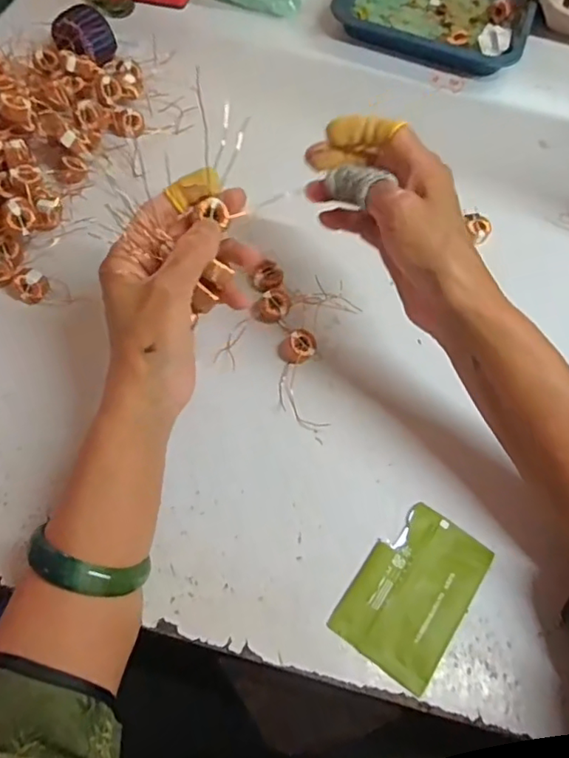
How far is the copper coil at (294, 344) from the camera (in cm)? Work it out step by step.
Edges: (277, 347), (316, 347)
Physical span ~ 2.9 cm
Span in pixels = 316 - 277 = 39 px
Focal length ~ 570 px
Distance from the camera = focal length * physical span / span in pixels = 570 * 2.9 / 39 = 42.4 cm
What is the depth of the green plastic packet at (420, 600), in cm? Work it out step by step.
Edges: (456, 525), (371, 662)
Physical span ~ 10.3 cm
Span in pixels = sqrt((456 - 371)**2 + (662 - 525)**2) = 161 px
Distance from the camera = focal length * physical span / span in pixels = 570 * 10.3 / 161 = 36.5 cm
